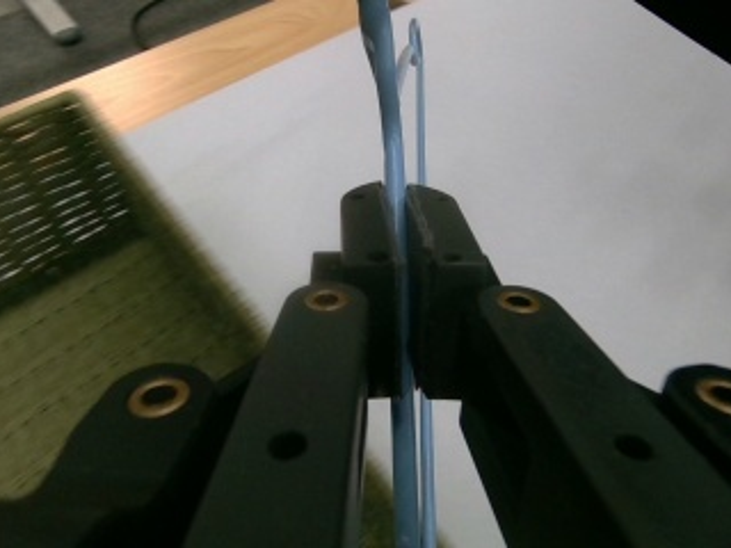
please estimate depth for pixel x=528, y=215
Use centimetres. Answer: 40.7 centimetres
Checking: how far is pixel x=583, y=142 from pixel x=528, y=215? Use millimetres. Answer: 116 millimetres
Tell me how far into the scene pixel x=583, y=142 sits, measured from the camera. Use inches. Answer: 18.2 inches
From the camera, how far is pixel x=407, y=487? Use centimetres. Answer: 9.1 centimetres
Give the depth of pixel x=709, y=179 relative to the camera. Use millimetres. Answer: 462 millimetres
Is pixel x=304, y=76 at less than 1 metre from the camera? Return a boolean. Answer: true
